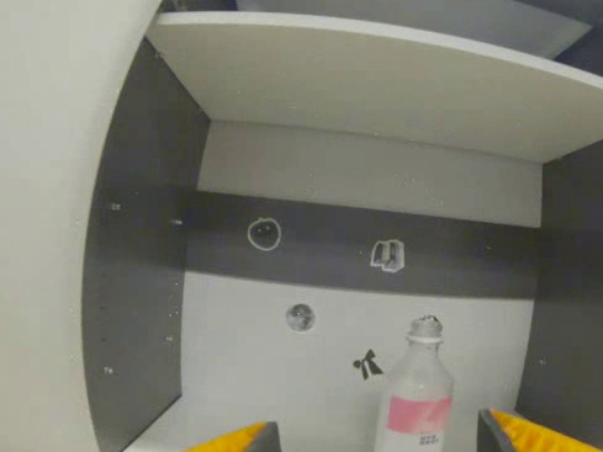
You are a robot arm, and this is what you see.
is point <387, 359> further away than 0.7 m from cam
(Y/N)
N.

distance from camera to point <278, 123>?
0.506 m.

Estimate the camera's range to point <109, 287>.
0.299 m.

